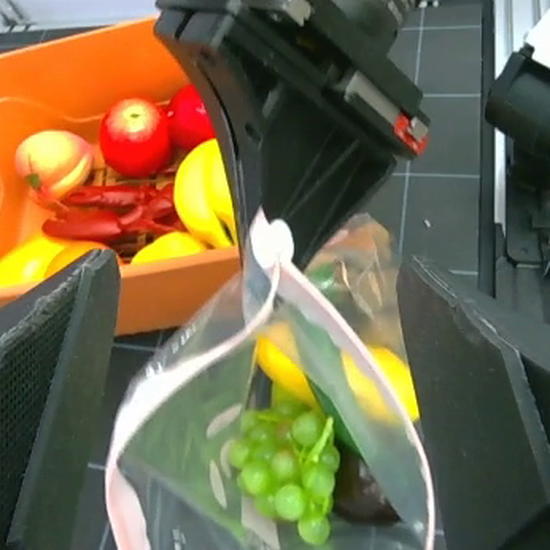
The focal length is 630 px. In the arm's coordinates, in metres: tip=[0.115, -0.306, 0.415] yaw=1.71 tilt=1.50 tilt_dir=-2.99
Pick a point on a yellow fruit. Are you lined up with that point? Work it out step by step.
Yellow fruit: at (169, 242)
Going straight down, the gripper lands at: (401, 511)
Offset right in the picture ≈ -0.164 m
Offset up in the picture ≈ 0.204 m
Picture right, in the arm's axes = (cos(yaw), sin(yaw)) = (cos(1.71), sin(1.71)) = (-0.139, 0.990)
Picture up, in the arm's axes = (-sin(yaw), cos(yaw)) = (-0.990, -0.139)
Move = offset right × picture right + offset up × picture up = -0.164 × (-0.139, 0.990) + 0.204 × (-0.990, -0.139) = (-0.179, -0.191) m
Target = tip + move = (0.115, -0.306) + (-0.179, -0.191) = (-0.064, -0.497) m
Length of the move = √((-0.179)² + (-0.191)²) = 0.262 m
Lined up (within 0.02 m)? 0.262 ≥ 0.02, so no
